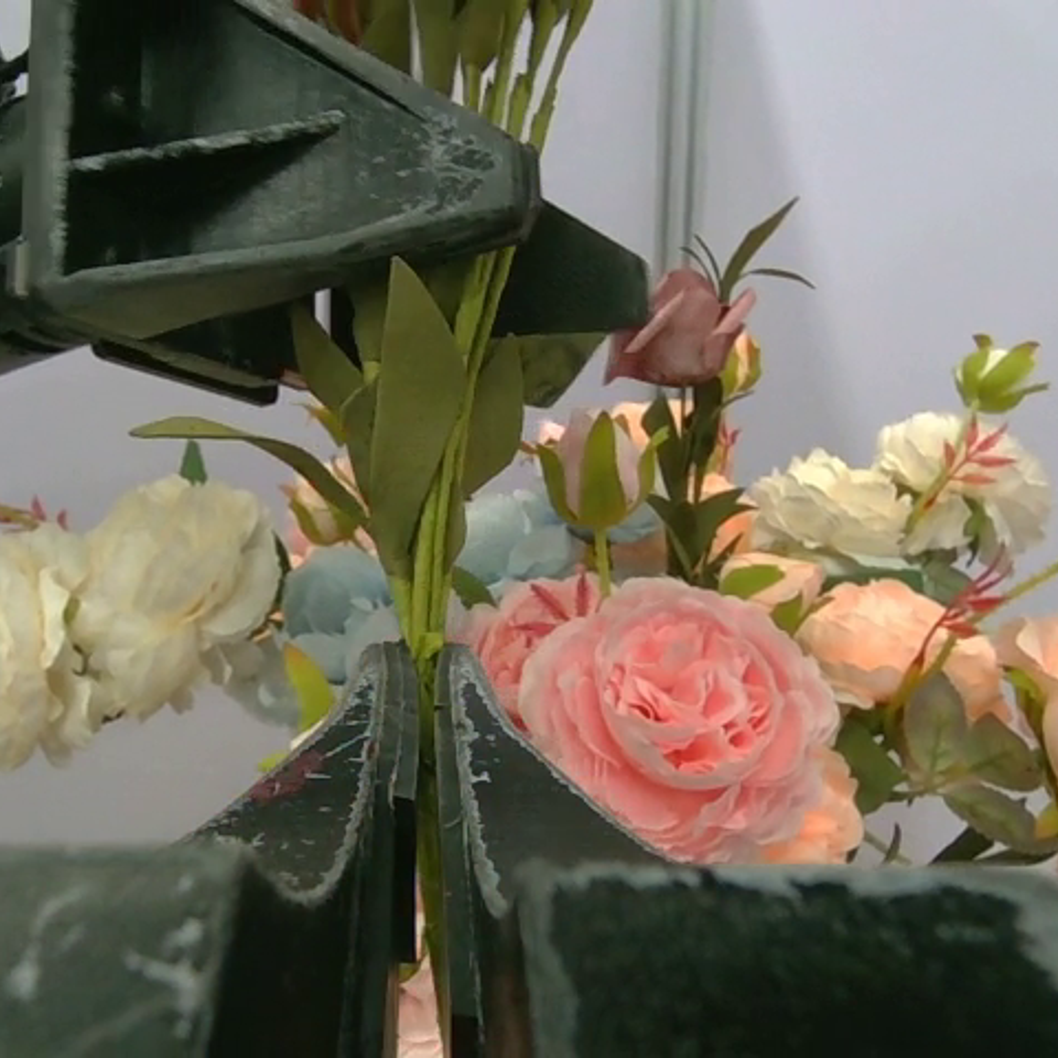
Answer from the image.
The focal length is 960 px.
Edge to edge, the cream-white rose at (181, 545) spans 67mm.
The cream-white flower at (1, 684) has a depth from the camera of 270mm.
